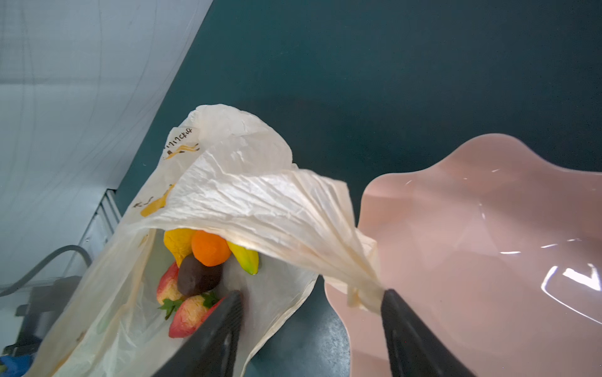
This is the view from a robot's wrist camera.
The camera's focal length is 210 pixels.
- To grab the pink dish located at (489,228), do I steer left or right? Use a full sentence.
- From the hand's current position, the pink dish located at (489,228) is to the right.
- Forward gap along the gripper's pointing direction between gripper tips and the pink dish located at (489,228) (centimetres)? Use a full sentence.
- The forward offset of the pink dish located at (489,228) from the gripper's fingertips along the gripper's axis is 9.5 cm.
